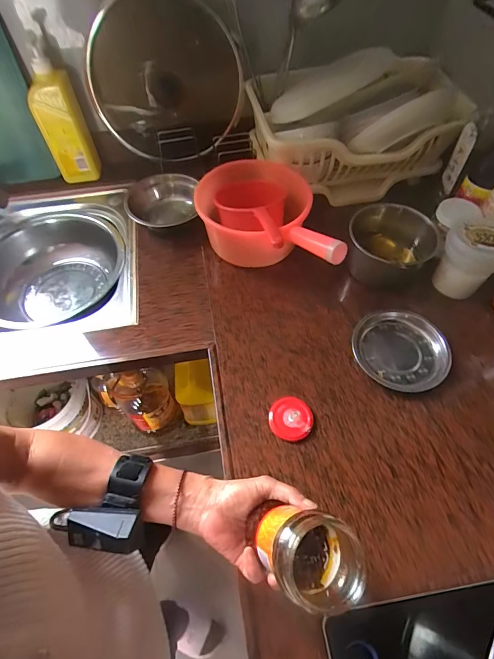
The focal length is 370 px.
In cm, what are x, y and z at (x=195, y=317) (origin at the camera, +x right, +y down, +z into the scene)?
(-9.3, -2.2, 66.3)

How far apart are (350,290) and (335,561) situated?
1.750ft

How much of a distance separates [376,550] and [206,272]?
526 millimetres

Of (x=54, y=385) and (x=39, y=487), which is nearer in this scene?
(x=39, y=487)

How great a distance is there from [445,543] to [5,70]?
1028 millimetres

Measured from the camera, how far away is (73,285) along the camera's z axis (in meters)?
0.852

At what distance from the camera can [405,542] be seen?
1.545 ft

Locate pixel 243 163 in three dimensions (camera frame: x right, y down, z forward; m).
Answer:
(-0.007, -0.326, 0.724)

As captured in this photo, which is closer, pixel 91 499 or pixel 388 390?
pixel 91 499

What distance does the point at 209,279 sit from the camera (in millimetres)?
707

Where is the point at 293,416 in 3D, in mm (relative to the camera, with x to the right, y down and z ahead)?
(69, 129, 549)

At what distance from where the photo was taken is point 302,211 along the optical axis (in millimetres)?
660

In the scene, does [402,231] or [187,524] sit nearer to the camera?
[187,524]

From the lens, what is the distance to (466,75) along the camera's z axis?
1.037 meters

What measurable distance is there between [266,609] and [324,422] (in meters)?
0.243

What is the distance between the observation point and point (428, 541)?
47.2 centimetres

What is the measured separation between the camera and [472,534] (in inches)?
18.61

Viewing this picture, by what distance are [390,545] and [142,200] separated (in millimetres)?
801

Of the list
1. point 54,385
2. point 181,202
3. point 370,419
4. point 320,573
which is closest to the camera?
point 320,573

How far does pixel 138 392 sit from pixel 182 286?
49.0 centimetres

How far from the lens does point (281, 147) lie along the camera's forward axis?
71.5 centimetres

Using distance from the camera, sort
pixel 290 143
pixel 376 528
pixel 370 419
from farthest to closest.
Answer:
1. pixel 290 143
2. pixel 370 419
3. pixel 376 528

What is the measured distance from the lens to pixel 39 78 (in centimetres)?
68.0
